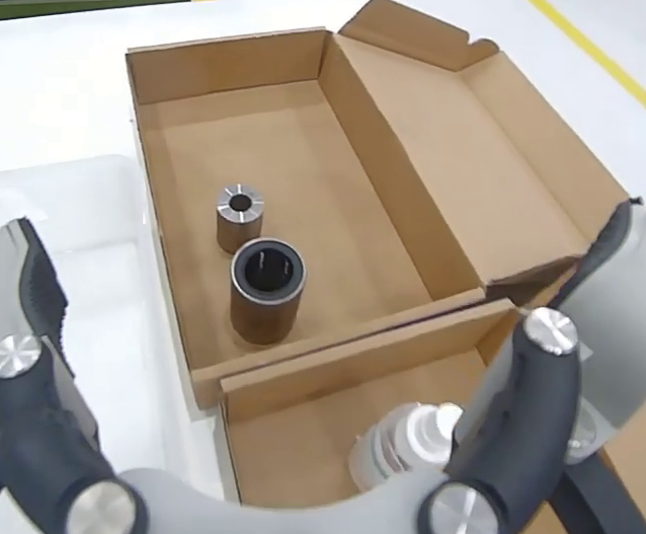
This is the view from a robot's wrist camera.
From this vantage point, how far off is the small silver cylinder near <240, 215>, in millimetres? 371
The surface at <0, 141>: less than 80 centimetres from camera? yes
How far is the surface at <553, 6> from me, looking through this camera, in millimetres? 1786
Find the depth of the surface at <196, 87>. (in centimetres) 47.8
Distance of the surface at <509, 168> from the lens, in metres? 0.496
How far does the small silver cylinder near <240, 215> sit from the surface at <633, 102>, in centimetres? 167.8
